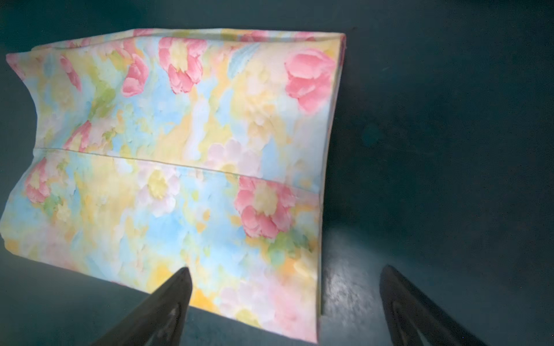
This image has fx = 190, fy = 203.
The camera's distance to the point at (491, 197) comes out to 12 cm.
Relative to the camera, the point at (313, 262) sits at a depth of 12 cm.
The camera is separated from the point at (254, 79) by 13 cm.
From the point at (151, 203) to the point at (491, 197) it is 24 cm.
